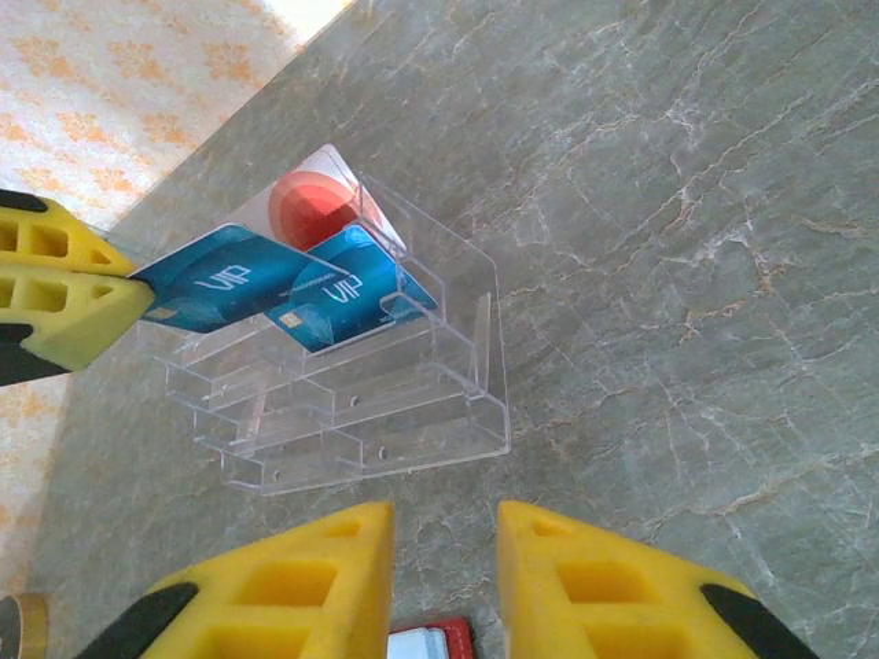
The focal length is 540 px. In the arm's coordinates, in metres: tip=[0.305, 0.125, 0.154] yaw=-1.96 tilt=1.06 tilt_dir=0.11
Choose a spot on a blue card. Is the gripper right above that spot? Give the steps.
Blue card: pixel (230, 275)
Where the gripper would land: (698, 543)
Gap right in the image ≈ -0.105 m
Gap up in the image ≈ 0.089 m
Image right, in the arm's axes = (cos(yaw), sin(yaw)) = (cos(-1.96), sin(-1.96)) = (-0.379, -0.925)
Image up, in the arm's axes = (-sin(yaw), cos(yaw)) = (0.925, -0.379)
Move = gap right × image right + gap up × image up = -0.105 × (-0.379, -0.925) + 0.089 × (0.925, -0.379) = (0.122, 0.063) m
Target = tip + move = (0.305, 0.125) + (0.122, 0.063) = (0.427, 0.188) m
Length of the move = √(0.122² + 0.063²) = 0.137 m
Lined up (within 0.02 m)? 0.137 ≥ 0.02, so no
